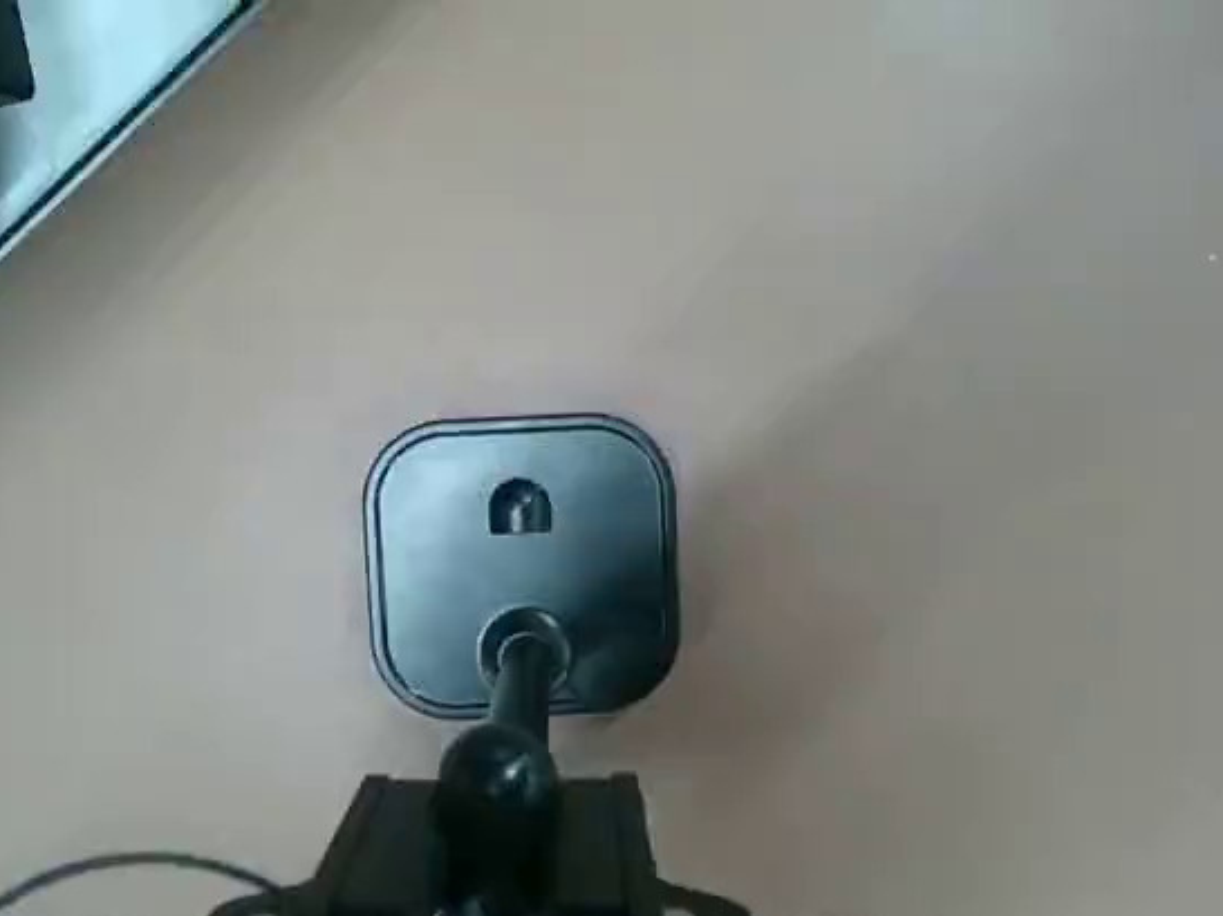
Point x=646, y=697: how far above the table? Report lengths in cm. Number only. 1.5
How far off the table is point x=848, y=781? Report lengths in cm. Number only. 0.0
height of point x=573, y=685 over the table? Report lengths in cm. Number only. 1.7
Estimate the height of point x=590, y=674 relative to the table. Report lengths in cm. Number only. 1.7
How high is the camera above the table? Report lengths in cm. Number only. 36.5
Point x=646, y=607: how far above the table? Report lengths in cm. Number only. 1.7
